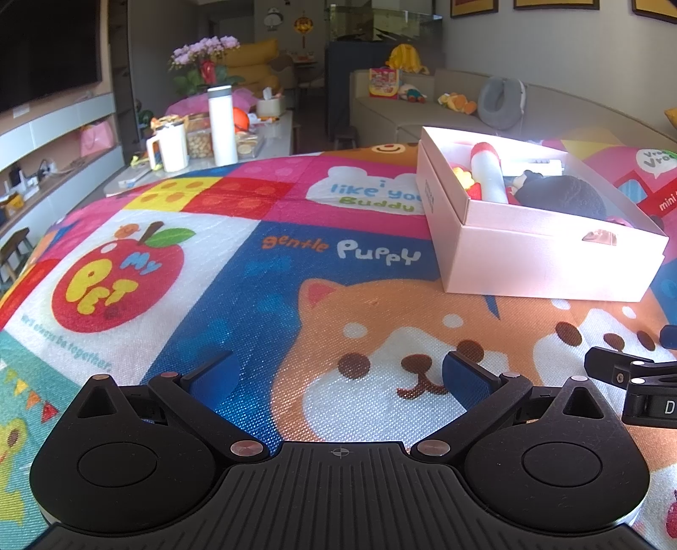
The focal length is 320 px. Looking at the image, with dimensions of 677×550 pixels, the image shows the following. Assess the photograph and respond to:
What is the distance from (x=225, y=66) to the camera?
1.359 meters

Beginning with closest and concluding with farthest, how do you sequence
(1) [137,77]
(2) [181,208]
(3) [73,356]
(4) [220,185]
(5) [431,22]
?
(3) [73,356] < (2) [181,208] < (4) [220,185] < (5) [431,22] < (1) [137,77]

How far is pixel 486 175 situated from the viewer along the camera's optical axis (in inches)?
9.02

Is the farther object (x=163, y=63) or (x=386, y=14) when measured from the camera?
(x=163, y=63)

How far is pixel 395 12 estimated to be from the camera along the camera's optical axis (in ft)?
6.724

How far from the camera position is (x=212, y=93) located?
654 mm

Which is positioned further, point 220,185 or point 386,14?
point 386,14

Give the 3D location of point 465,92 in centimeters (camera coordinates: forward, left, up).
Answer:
(161.5, -78.3, 112.9)

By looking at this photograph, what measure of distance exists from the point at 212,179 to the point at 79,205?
7.136ft

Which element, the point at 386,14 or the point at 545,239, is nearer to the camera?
the point at 545,239

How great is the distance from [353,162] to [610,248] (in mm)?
324

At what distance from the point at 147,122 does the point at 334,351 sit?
351.8cm

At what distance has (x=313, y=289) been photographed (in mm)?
200

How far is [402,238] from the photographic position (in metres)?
0.250

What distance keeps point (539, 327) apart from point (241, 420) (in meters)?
0.179

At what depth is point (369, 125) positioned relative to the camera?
168.1 cm

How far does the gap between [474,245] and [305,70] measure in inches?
172.59

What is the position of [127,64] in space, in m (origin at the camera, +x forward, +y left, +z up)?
(2.027, 2.031, 2.038)

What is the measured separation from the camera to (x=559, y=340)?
160 millimetres

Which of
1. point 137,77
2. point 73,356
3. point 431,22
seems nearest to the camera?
point 73,356

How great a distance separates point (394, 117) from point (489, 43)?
3.704 feet

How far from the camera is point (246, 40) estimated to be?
4.445 metres

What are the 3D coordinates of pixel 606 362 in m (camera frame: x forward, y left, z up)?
(0.123, -0.148, -0.048)
